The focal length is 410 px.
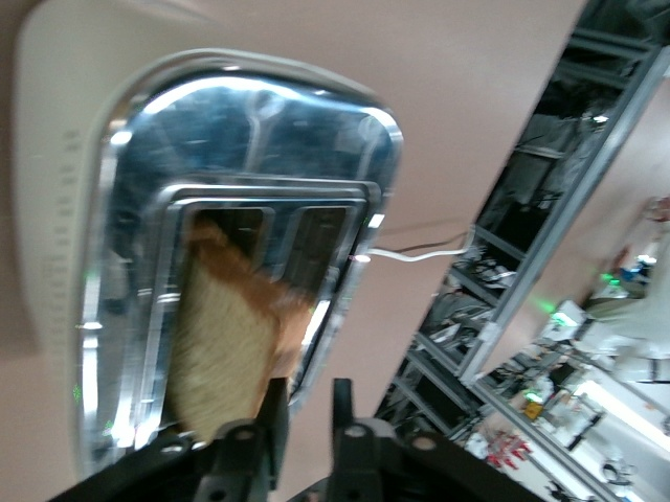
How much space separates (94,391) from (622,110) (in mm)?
1417

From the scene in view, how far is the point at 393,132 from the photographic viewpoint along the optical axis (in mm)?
199

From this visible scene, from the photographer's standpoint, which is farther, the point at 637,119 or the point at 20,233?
the point at 637,119

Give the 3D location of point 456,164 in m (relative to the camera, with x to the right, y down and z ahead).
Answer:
(0.177, -0.131, 0.601)

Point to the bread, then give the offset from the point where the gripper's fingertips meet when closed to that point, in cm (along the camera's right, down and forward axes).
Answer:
[225, 351], offset (-3.8, -1.7, 1.1)

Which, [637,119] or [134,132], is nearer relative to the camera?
[134,132]

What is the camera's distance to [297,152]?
16.4 centimetres

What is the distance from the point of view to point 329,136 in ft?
0.563

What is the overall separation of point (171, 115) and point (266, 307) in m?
0.075

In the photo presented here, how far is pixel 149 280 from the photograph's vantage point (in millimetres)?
156

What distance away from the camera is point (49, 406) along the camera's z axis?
369mm

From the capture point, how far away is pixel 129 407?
0.183 m

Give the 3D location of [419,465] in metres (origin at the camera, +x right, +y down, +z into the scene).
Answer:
(0.021, 0.055, 0.103)

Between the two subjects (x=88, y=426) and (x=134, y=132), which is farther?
(x=88, y=426)

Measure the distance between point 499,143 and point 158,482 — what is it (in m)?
0.673

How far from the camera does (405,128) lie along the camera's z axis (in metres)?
0.484

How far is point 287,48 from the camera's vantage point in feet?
1.097

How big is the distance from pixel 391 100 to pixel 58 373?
0.422m
